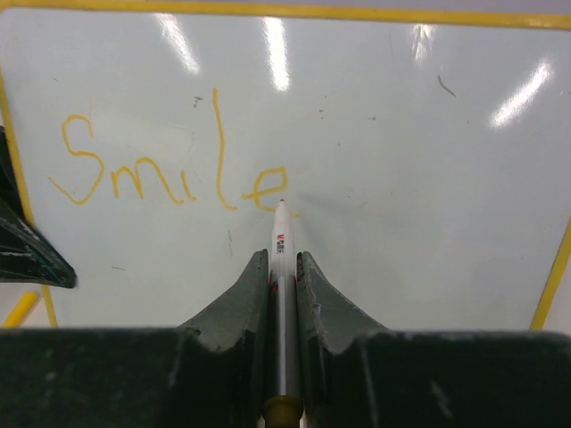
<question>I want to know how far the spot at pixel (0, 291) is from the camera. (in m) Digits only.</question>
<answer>0.382</answer>
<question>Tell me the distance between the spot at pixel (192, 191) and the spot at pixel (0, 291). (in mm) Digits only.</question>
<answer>278</answer>
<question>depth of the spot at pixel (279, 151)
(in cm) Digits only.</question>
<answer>22.6</answer>
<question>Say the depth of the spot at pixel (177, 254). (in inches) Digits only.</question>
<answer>10.5</answer>
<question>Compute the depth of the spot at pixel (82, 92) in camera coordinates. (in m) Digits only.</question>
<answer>0.241</answer>
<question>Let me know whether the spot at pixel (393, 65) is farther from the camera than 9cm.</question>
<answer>yes</answer>
